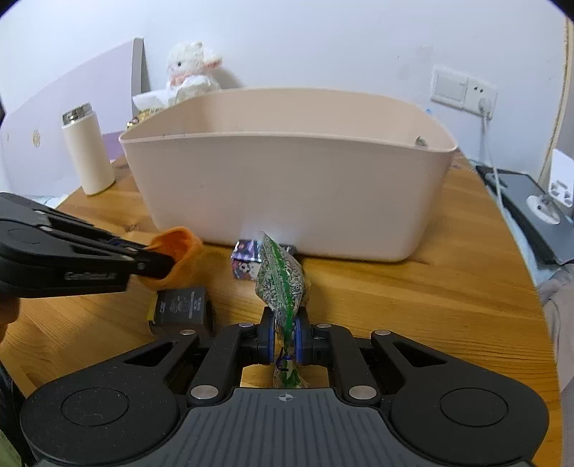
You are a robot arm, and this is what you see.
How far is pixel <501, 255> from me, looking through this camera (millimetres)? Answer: 241
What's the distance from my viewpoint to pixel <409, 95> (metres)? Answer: 0.508
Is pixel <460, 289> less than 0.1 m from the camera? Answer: no
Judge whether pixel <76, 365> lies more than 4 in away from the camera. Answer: yes
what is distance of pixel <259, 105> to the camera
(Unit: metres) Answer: 0.330
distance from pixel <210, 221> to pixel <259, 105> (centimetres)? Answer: 20.4
